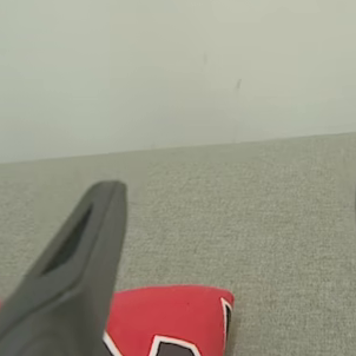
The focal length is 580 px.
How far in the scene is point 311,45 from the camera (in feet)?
1.981

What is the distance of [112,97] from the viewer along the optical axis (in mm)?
699

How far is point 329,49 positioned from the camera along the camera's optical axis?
601mm

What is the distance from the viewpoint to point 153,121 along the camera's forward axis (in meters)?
0.700

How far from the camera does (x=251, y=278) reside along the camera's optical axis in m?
0.308

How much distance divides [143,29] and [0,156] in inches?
10.54

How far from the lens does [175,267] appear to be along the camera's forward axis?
33.3 centimetres

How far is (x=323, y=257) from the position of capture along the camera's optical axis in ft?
1.018

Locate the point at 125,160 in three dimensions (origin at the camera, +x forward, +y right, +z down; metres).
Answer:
(0.501, -0.043, -0.014)

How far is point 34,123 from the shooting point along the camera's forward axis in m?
0.745

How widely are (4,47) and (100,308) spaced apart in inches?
26.18

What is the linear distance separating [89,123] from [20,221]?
1.024 ft

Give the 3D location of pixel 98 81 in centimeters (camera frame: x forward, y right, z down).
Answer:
(69.4, -9.1, -11.3)

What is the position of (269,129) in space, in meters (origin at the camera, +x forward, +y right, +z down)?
(0.664, 0.107, -0.056)

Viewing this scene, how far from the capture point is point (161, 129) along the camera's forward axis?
0.702m
